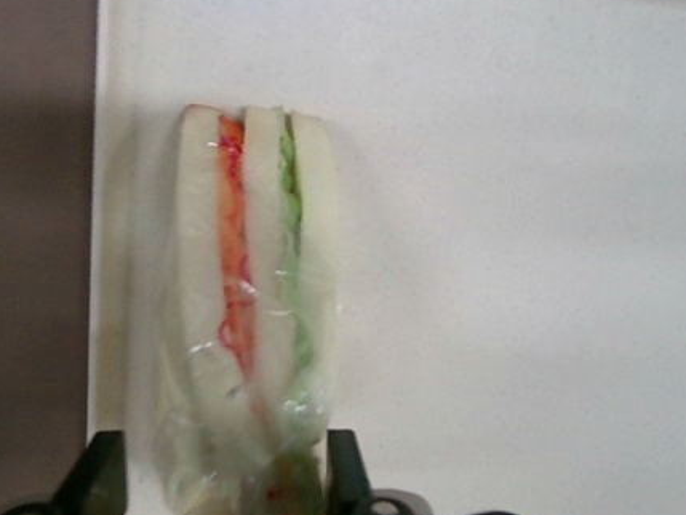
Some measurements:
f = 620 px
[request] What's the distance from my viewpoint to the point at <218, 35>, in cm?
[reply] 21 cm
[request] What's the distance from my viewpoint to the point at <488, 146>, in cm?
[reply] 23 cm
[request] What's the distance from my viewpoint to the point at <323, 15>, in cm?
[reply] 21 cm
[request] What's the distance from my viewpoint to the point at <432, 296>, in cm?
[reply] 25 cm
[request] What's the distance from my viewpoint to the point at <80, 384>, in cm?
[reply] 24 cm
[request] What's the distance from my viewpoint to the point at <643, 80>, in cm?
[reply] 23 cm
